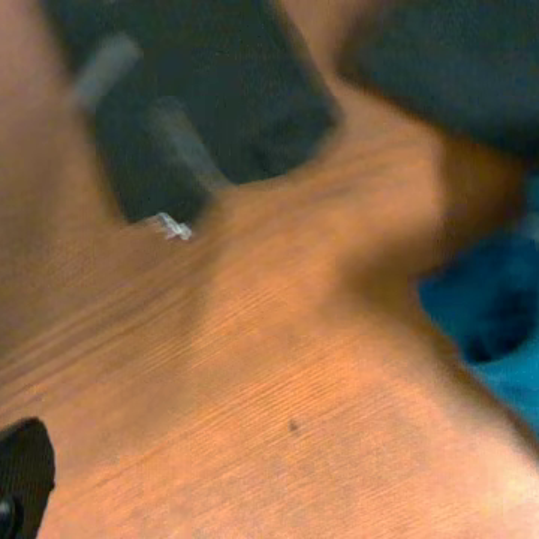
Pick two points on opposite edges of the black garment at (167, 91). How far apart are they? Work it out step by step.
Real span ≈ 12.0 cm
Edges: (93, 119), (298, 42)
Span in the image = sqrt((298 - 93)^2 + (119 - 42)^2) = 219 px
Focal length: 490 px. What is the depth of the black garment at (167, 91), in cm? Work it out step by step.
Distance = focal length * real span / span in the image = 490 * 12.0 / 219 = 26.8 cm
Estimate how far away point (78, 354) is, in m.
0.309
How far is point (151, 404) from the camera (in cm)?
29.6
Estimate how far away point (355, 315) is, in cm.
27.6
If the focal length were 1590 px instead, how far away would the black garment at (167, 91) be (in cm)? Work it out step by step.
Distance = focal length * real span / span in the image = 1590 * 12.0 / 219 = 87.1 cm
